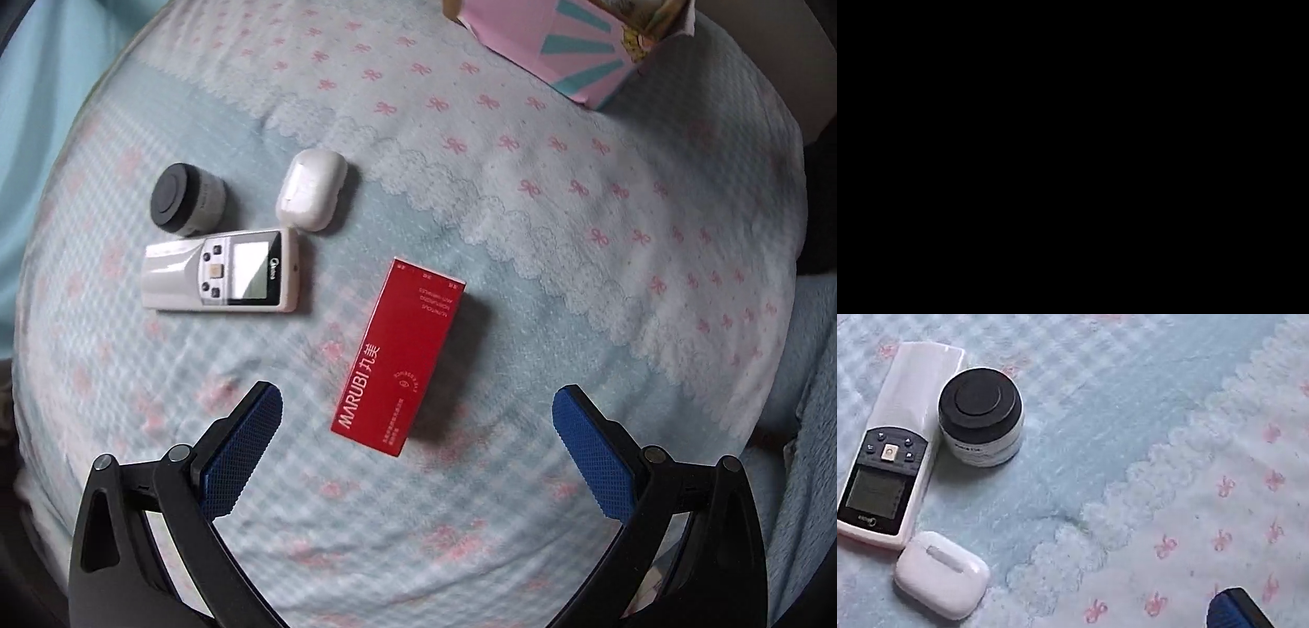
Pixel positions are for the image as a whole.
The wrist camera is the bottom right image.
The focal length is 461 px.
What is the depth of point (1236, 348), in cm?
32.7
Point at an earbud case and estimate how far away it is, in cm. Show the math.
Pixel: (942, 573)
Edge pixels: (901, 552), (981, 600)
Span in pixels = √((981 - 901)² + (600 - 552)²) = 93 px
True span ≈ 5.7 cm
Distance from the camera = focal length × true span / span in pixels = 461 × 5.7 / 93 = 28.3 cm
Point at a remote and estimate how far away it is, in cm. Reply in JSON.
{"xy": [890, 447], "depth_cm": 30.6}
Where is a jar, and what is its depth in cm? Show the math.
Pixel: (981, 417)
Edge pixels: (980, 367), (980, 467)
Span in pixels = 467 - 367 = 100 px
True span ≈ 6.5 cm
Distance from the camera = focal length × true span / span in pixels = 461 × 6.5 / 100 = 30.0 cm
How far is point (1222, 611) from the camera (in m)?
0.100
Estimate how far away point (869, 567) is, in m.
0.293
